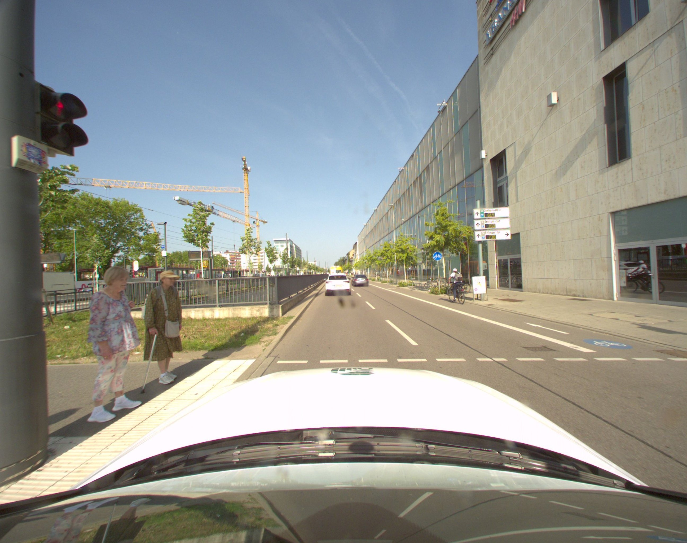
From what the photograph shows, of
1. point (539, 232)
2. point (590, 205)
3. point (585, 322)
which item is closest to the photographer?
point (585, 322)

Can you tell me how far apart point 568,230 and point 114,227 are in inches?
3019

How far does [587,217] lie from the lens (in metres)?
11.4

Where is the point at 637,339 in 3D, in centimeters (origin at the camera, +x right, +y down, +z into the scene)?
(665, 158, 592)

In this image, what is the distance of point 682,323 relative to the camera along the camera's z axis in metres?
6.70

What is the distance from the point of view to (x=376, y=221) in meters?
66.2

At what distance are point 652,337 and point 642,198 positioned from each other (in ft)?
21.0

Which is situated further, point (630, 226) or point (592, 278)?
point (592, 278)

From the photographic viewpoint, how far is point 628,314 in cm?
809

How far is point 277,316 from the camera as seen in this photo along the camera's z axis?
29.0ft

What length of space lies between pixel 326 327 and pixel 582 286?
477 inches

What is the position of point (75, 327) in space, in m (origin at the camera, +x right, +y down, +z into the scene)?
(-8.39, 1.74, 7.90)

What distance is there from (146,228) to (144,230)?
2.32ft

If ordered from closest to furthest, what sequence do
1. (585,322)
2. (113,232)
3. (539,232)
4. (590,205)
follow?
(585,322)
(590,205)
(539,232)
(113,232)

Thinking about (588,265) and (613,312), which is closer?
(613,312)

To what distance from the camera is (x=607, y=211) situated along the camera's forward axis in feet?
34.6

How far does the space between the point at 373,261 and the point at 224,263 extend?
108ft

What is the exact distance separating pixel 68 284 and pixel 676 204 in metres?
45.4

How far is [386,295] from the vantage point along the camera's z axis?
61.2ft

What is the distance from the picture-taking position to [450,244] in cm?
1804

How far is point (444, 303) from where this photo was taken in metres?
13.4

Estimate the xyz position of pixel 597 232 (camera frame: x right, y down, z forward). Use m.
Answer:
(10.66, -1.59, 10.99)

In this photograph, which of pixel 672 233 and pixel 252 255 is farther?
pixel 252 255
